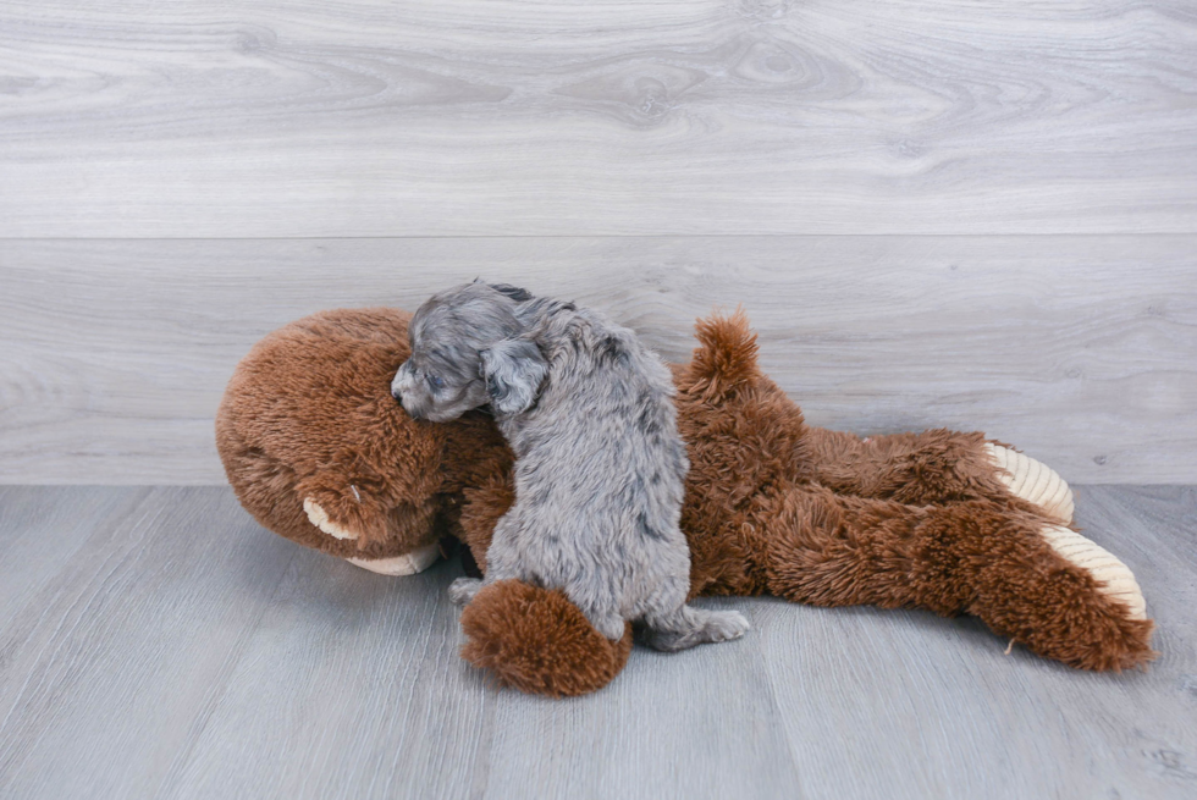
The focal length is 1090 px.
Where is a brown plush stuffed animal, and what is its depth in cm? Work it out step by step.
Pixel: (729, 522)
Edge pixels: (216, 434), (1132, 580)
Size in the image = sqrt((1132 - 216)^2 + (580 - 434)^2) = 928 px
Physical size: about 60.6 cm
Distance from the camera = focal length * physical size / size in the image = 1090 * 60.6 / 928 = 71.2 cm
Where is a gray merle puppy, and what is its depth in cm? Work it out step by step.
Pixel: (571, 453)
Edge pixels: (464, 285), (688, 644)
Size in the image = sqrt((688 - 464)^2 + (644 - 285)^2) = 423 px
Physical size: about 25.4 cm
Distance from the camera = focal length * physical size / size in the image = 1090 * 25.4 / 423 = 65.5 cm
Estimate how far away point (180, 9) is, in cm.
75.9
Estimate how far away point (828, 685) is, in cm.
65.3
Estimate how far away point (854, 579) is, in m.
0.71
